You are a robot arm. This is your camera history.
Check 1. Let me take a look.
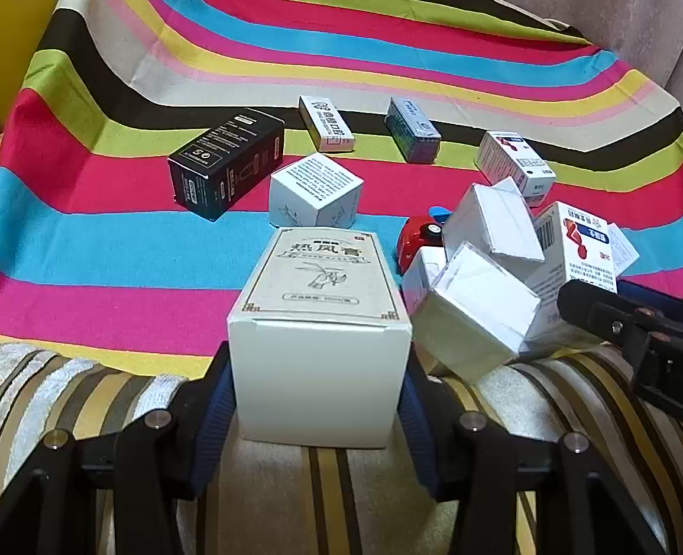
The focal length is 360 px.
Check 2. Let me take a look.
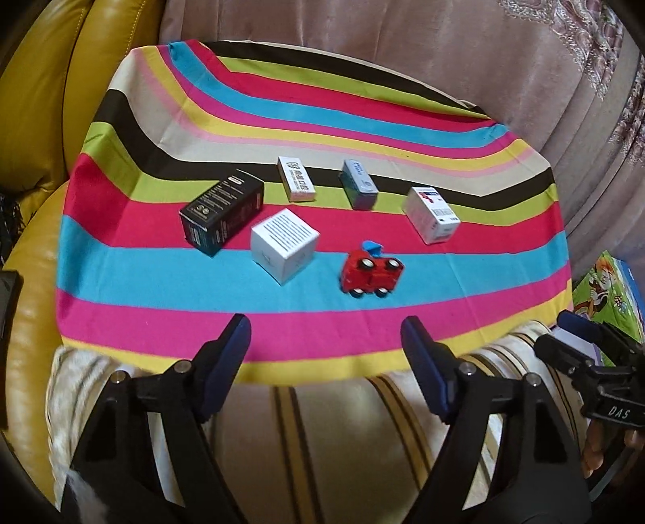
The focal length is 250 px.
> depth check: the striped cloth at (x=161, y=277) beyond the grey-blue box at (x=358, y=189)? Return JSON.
{"result": false}
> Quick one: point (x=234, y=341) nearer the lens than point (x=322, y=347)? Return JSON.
{"result": true}
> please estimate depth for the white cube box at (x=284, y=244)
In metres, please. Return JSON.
{"result_m": 0.191}
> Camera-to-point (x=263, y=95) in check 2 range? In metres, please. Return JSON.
{"result_m": 0.437}
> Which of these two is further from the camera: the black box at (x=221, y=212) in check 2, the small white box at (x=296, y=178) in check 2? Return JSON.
{"result": "small white box"}
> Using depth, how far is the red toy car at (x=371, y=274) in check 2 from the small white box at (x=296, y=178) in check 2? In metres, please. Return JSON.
{"result_m": 0.151}
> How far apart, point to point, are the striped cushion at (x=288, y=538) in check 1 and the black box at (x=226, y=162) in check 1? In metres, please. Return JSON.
{"result_m": 0.200}
